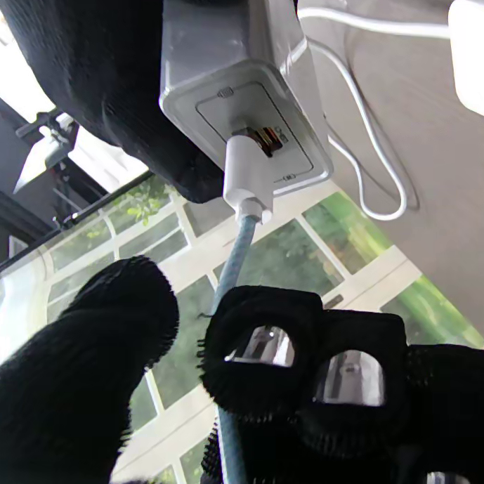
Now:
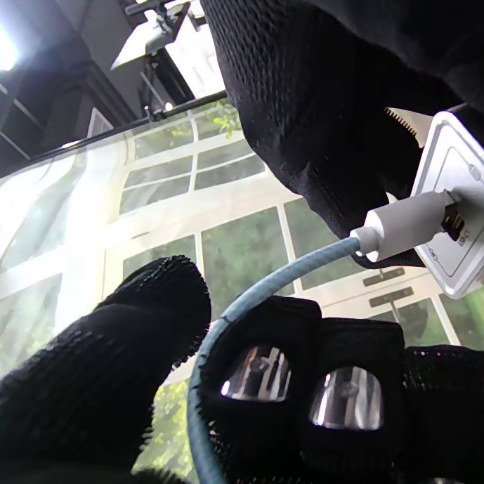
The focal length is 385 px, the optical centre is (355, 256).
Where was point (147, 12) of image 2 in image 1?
[40, 130]
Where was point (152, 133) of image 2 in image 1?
[67, 242]
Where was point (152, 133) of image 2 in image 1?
[67, 241]
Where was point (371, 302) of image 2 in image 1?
hidden
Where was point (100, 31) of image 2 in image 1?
[0, 161]
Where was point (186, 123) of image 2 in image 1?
[100, 222]
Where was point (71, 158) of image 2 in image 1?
out of view
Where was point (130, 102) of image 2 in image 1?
[48, 221]
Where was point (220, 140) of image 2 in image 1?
[139, 229]
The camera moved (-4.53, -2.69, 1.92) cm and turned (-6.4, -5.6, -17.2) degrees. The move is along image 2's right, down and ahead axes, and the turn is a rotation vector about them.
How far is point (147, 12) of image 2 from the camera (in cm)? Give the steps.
Same point in image 1: (40, 130)
Lens distortion: small
Without the rotation = (40, 130) rotated by (6.4, 5.6, 17.2) degrees = (138, 9)
Disparity in x = 138 - 147 = -9 px, too small to triangulate
Depth ~ 134.4 cm
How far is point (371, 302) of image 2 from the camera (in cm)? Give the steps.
Same point in image 1: hidden, so can't triangulate
Depth ~ 61.8 cm
